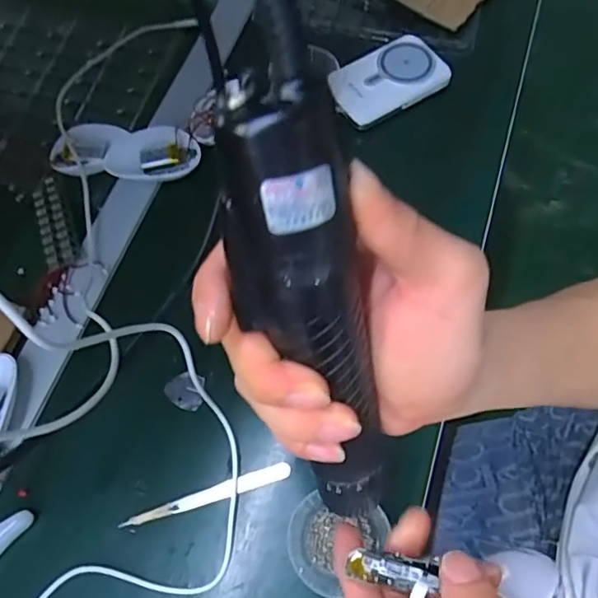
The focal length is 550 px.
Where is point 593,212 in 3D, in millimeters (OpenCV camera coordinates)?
(639, -187, 1195)

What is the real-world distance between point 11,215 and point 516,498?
0.549 m

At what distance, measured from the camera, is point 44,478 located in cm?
40.8

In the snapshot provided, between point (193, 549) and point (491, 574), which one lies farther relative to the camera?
point (193, 549)

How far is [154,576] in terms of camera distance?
381mm

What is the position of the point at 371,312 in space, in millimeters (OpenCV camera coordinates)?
(29, 5, 217)

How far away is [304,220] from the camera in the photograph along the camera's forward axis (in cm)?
16.4

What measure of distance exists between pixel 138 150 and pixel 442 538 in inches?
18.45

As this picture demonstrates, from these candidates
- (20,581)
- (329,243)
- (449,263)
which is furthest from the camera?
(20,581)

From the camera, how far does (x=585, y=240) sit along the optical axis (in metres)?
1.198

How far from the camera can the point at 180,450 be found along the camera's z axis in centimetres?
41.2

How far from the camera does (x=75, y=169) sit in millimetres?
512

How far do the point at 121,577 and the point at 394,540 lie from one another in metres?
0.211

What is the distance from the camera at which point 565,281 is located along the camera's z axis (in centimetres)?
120.5

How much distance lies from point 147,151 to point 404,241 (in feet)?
1.258

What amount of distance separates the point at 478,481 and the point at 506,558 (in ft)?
0.837

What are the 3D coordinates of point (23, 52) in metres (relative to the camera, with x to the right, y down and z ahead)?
(-0.309, -0.277, 0.617)

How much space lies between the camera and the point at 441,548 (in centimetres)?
53.6

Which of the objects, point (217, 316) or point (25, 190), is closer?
point (217, 316)

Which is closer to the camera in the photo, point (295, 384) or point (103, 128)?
point (295, 384)

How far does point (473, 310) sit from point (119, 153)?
409mm

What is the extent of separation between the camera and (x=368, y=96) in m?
0.530

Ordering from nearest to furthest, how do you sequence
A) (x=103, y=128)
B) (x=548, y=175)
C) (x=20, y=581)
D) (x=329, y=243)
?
(x=329, y=243) → (x=20, y=581) → (x=103, y=128) → (x=548, y=175)
